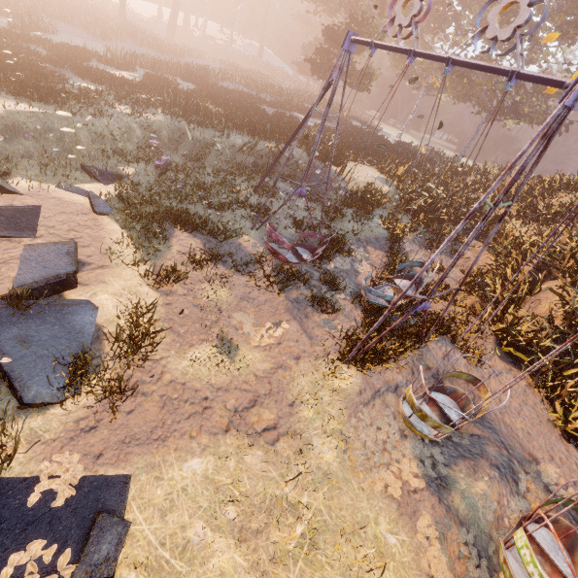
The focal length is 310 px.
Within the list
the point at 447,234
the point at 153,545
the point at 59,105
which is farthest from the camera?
the point at 447,234

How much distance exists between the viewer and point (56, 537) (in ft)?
12.1

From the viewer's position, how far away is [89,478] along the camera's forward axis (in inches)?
168

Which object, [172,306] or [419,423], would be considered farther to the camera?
[172,306]

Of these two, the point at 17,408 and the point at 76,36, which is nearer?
the point at 17,408

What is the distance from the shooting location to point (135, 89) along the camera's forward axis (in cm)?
1818

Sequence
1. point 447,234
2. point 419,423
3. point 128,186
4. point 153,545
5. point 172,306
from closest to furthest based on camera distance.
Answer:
point 153,545 < point 419,423 < point 172,306 < point 128,186 < point 447,234

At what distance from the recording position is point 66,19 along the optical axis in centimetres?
3169

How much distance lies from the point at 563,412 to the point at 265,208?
1114 centimetres

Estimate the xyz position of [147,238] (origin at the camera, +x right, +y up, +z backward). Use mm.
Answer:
(-4043, 1450, -8732)

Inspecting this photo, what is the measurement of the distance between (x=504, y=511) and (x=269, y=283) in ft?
23.4

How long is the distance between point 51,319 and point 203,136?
12771mm

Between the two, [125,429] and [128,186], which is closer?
[125,429]

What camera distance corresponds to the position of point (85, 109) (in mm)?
12072

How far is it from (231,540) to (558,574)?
5.29 meters

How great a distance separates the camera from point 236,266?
29.3 feet

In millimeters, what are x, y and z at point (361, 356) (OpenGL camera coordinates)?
(1668, -1527, -7219)

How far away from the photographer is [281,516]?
15.2 feet

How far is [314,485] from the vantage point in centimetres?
510

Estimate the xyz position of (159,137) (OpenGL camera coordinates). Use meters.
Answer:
(-6.42, 7.55, -15.10)

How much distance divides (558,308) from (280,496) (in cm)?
1028

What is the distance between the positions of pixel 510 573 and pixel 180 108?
22015 millimetres

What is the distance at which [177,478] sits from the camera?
459 centimetres
